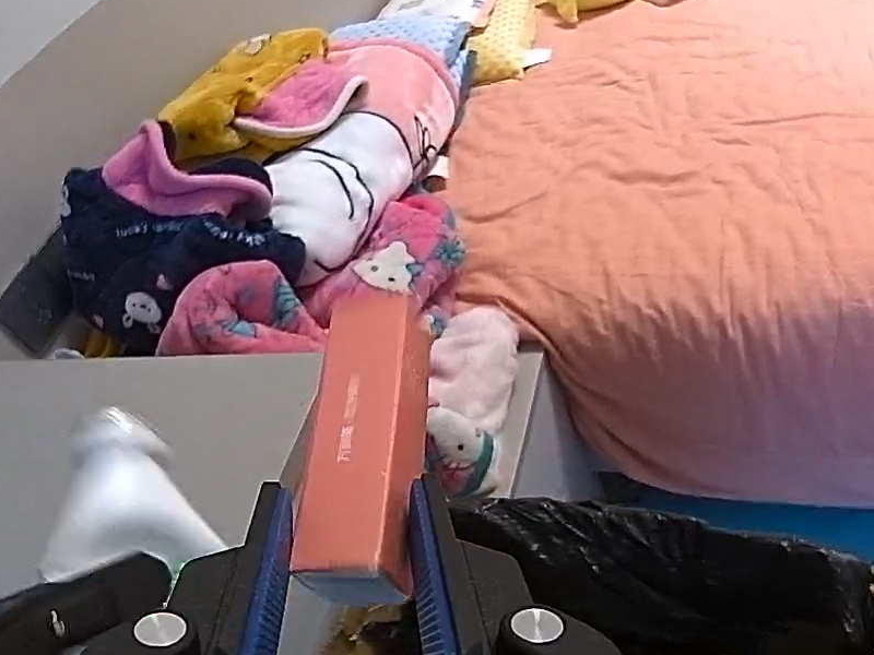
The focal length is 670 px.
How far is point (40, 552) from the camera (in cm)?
42.9
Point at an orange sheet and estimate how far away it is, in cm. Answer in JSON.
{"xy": [863, 233], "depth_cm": 58.3}
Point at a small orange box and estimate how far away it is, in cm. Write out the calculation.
Pixel: (365, 449)
Endpoints: (309, 442), (422, 454)
Size in the image = √((422 - 309)² + (454 - 442)²) = 114 px
True size ≈ 2.2 cm
Distance = focal length · true size / size in the image = 670 · 2.2 / 114 = 12.9 cm
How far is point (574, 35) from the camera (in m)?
1.126
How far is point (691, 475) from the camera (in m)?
0.793
